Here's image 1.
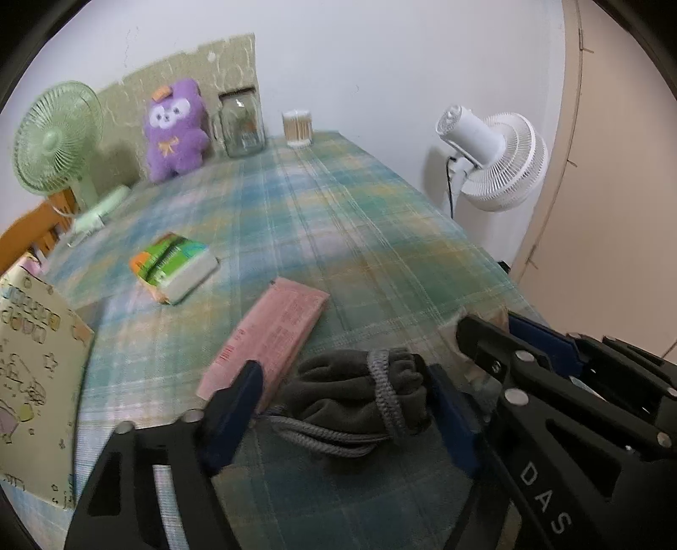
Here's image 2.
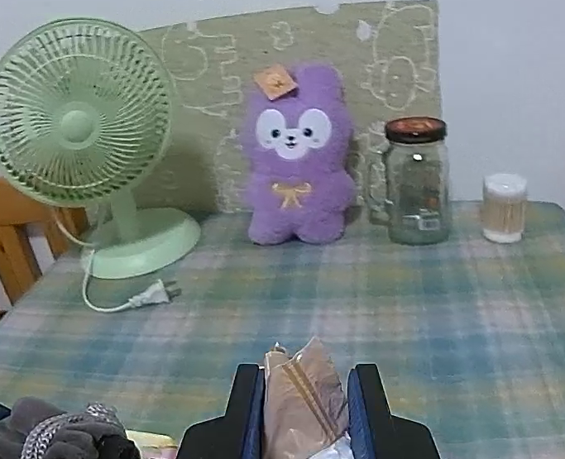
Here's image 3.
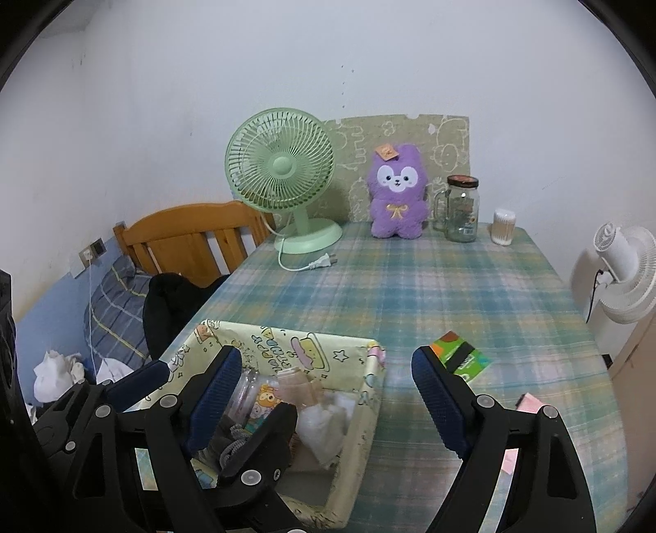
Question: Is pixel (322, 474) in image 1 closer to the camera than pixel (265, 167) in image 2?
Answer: yes

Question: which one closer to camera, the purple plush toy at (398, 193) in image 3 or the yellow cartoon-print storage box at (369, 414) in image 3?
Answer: yellow cartoon-print storage box

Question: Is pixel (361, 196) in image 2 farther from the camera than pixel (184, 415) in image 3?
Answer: yes

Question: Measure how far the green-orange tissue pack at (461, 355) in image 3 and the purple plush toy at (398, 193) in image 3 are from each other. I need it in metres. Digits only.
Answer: 0.373

